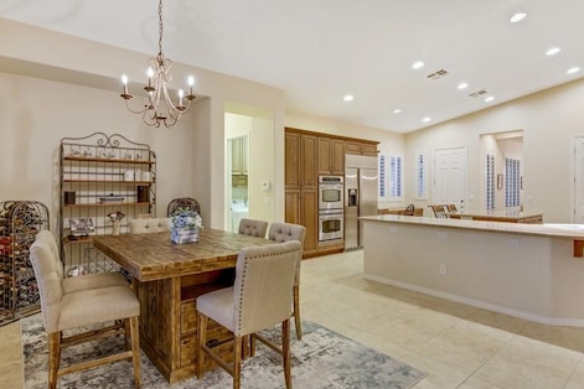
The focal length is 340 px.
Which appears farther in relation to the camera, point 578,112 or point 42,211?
point 578,112

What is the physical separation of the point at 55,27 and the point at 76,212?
212cm

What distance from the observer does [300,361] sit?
2621 mm

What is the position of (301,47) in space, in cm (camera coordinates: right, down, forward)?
(11, -193, 438)

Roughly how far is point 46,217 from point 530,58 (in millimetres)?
7173

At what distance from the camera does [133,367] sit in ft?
7.45

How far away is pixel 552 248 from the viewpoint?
11.5 feet

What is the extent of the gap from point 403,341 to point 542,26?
14.3ft

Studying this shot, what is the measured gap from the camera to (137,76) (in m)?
3.90

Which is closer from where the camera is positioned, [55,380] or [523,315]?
[55,380]

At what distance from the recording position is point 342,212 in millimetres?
6806

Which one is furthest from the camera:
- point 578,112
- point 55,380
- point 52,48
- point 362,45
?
point 578,112

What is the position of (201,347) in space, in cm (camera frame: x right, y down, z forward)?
(-62, 103, 228)

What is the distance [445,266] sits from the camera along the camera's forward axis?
13.7 ft

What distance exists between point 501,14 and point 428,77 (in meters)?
1.77

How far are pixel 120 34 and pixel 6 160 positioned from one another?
6.33 ft

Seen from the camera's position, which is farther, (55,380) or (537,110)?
(537,110)

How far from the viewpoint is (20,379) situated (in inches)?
88.5

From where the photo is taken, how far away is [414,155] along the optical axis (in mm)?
9441

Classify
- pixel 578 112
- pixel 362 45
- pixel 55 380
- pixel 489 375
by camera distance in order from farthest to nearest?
pixel 578 112
pixel 362 45
pixel 489 375
pixel 55 380

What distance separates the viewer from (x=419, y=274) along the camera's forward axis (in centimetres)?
441

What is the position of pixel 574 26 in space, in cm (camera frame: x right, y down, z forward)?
(367, -221, 461)

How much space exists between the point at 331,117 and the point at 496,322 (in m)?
5.12
